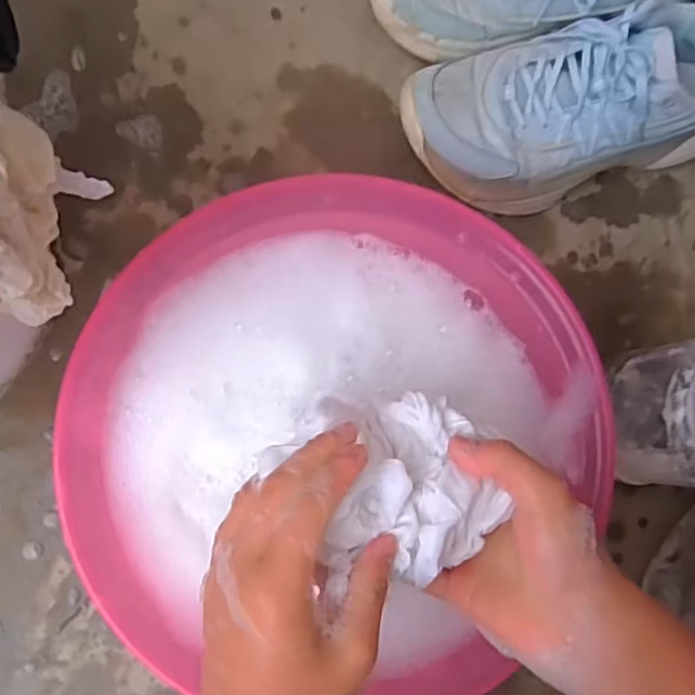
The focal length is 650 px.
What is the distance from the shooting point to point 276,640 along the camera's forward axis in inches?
10.49

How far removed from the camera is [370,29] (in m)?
0.564

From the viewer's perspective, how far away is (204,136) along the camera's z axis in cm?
54.1

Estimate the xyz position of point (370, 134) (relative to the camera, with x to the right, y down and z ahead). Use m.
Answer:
(0.019, -0.169, 0.561)

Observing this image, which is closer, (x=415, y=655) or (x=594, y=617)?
(x=594, y=617)

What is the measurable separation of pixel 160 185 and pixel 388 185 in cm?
20.4

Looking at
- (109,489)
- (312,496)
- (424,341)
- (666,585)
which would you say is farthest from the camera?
(666,585)

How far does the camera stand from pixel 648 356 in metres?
0.499

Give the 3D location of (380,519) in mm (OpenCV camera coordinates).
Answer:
(17, 89, 323)

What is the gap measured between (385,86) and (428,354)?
24.1 centimetres

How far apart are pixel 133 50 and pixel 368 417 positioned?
368mm

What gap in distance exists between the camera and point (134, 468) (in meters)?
0.399

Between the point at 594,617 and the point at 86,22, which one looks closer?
the point at 594,617

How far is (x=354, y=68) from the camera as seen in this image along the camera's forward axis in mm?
561

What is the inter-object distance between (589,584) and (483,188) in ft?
1.096

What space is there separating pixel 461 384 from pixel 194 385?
183mm

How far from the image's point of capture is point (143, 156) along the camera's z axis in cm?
52.9

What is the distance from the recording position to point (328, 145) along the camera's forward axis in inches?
21.79

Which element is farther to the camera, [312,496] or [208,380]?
[208,380]

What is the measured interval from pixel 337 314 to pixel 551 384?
15.5 centimetres

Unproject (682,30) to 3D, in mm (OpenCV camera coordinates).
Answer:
(247, -229, 518)

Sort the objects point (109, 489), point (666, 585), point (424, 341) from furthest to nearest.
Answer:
1. point (666, 585)
2. point (424, 341)
3. point (109, 489)

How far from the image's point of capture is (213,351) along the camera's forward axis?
0.425 meters
